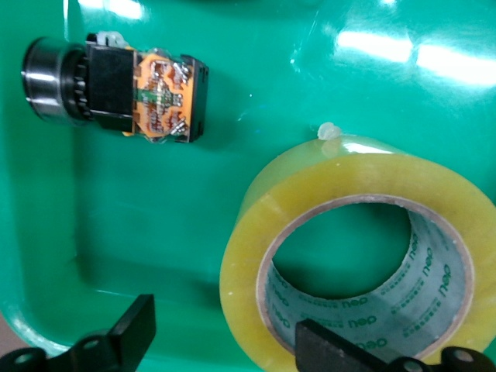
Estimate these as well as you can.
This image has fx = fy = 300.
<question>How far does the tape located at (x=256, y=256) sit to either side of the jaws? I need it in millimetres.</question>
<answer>Right: 12mm.</answer>
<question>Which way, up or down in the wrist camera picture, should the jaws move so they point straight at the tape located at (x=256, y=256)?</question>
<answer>Up.</answer>
